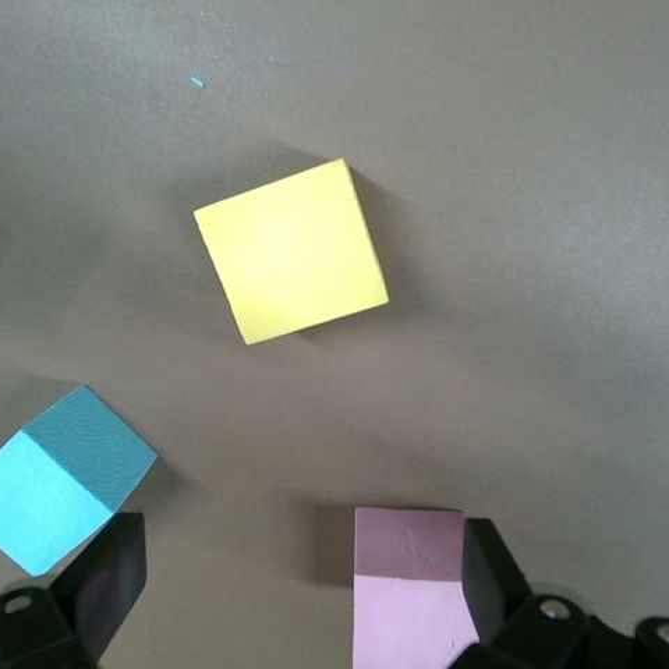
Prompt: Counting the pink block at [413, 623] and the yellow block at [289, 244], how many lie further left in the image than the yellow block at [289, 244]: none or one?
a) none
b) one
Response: a) none

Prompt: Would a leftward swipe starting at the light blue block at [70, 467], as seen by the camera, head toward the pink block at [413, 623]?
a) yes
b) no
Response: b) no

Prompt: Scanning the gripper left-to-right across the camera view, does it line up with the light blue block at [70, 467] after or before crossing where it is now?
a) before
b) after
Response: a) before

